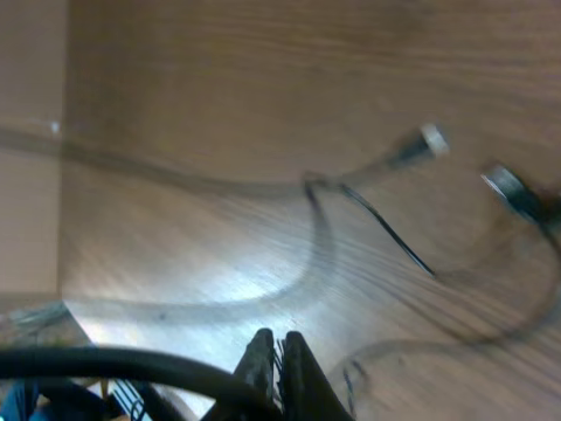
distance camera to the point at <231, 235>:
423 millimetres.
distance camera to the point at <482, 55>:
241 millimetres.
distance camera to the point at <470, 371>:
256 millimetres.
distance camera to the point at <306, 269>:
352 millimetres.
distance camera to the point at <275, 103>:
367 millimetres.
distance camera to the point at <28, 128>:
735 millimetres.
